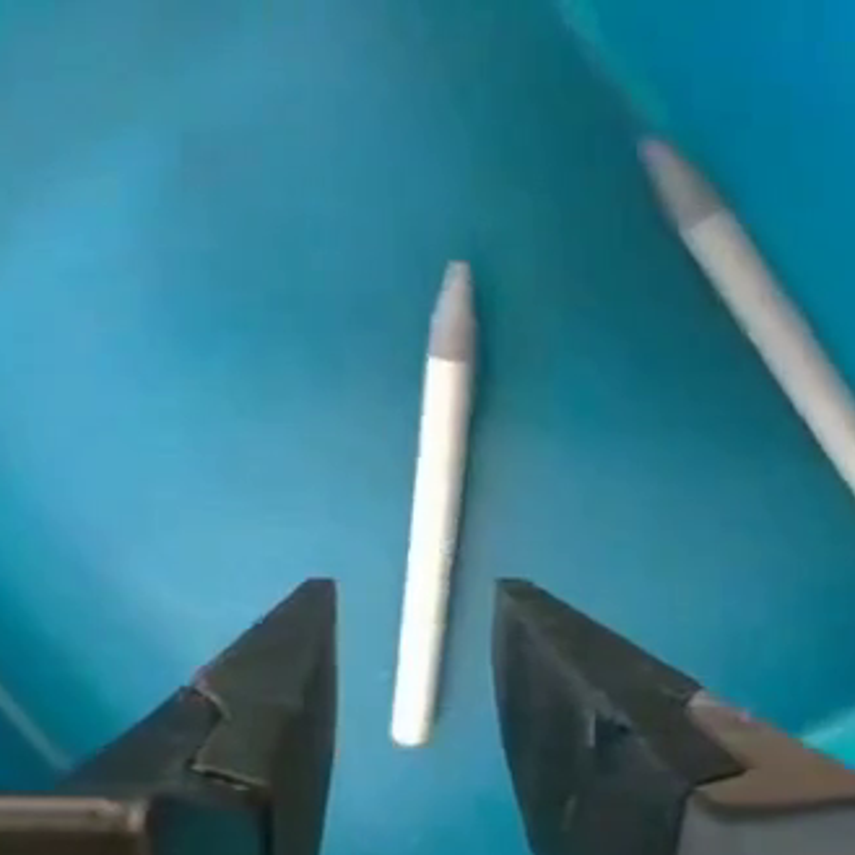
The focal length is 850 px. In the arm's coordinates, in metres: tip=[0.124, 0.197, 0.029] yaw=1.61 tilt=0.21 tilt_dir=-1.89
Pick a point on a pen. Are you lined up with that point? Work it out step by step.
Pen: at (718, 242)
Where the gripper would land: (455, 518)
Error right in the image ≈ 0.039 m
Error up in the image ≈ 0.047 m
Image right, in the arm's axes = (cos(yaw), sin(yaw)) = (cos(1.61), sin(1.61)) = (-0.039, 0.999)
Image up, in the arm's axes = (-sin(yaw), cos(yaw)) = (-0.999, -0.039)
Move = error right × image right + error up × image up = 0.039 × (-0.039, 0.999) + 0.047 × (-0.999, -0.039) = (-0.048, 0.037) m
Goal = tip + move = (0.124, 0.197) + (-0.048, 0.037) = (0.076, 0.234) m
Length of the move = √((-0.048)² + 0.037²) = 0.061 m
Lined up (within 0.02 m)? 0.061 ≥ 0.02, so no
